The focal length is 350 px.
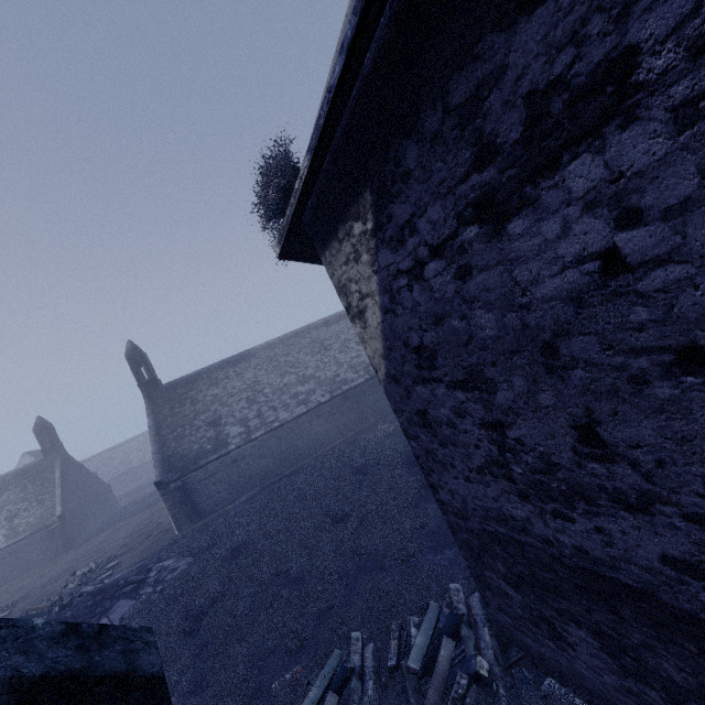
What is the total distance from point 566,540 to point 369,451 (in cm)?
1432

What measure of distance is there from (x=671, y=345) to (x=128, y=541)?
1221 inches

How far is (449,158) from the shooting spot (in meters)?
2.69

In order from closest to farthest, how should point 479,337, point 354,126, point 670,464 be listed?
1. point 670,464
2. point 479,337
3. point 354,126

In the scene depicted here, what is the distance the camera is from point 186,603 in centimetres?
1122

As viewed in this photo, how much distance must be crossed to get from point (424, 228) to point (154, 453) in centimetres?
2409

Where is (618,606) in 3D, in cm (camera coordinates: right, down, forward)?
(236, 226, 313)

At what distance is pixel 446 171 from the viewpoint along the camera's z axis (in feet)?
9.08

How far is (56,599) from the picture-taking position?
17.5 metres

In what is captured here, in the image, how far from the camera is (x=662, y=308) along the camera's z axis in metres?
1.91

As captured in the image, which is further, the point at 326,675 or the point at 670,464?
the point at 326,675

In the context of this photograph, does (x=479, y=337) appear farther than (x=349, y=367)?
No

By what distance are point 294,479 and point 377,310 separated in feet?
52.6

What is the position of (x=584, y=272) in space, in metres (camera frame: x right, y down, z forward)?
(1.44, -0.50, 2.19)

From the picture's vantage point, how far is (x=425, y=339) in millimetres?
3965

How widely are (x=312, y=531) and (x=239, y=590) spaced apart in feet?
8.34

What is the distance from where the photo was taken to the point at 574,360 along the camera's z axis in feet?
8.17

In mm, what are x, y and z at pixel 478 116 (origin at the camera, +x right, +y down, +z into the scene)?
(844, -1582, 2359)

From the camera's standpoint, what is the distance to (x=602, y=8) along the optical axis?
5.36 feet

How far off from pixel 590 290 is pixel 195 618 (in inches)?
521

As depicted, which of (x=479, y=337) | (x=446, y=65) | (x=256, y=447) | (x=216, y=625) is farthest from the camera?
(x=256, y=447)

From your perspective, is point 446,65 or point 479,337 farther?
point 479,337

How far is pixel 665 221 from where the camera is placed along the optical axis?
5.74ft
